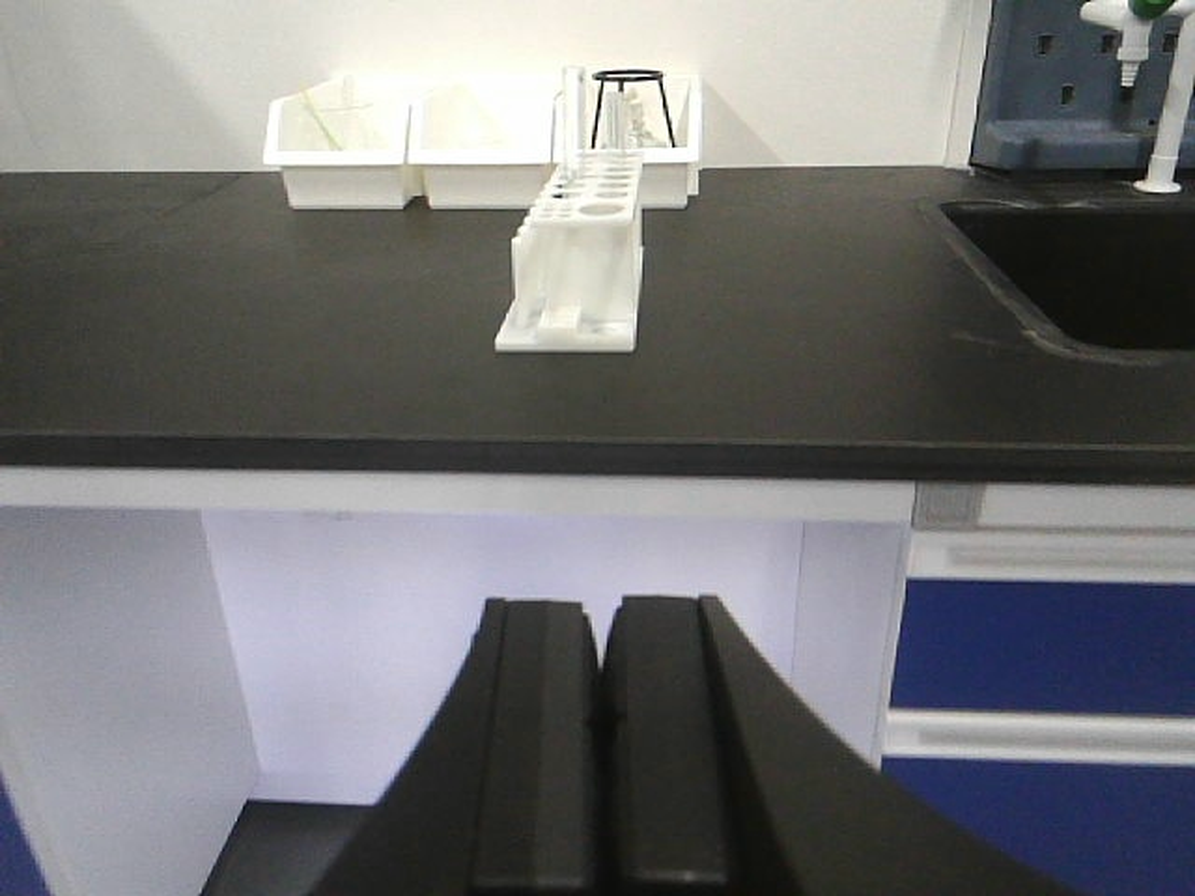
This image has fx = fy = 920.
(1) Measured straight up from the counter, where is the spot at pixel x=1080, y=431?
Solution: Its height is 0.0 inches.
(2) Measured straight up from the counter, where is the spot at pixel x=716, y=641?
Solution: Its height is 7.2 inches.
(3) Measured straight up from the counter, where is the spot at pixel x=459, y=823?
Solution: Its height is 7.5 inches.
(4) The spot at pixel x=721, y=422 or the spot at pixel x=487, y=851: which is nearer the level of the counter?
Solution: The spot at pixel x=721, y=422 is lower.
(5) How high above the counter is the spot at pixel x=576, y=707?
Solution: It's 7.3 inches up.
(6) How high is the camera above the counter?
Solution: The camera is at 10.1 inches.
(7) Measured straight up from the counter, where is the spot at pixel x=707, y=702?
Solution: Its height is 7.2 inches.
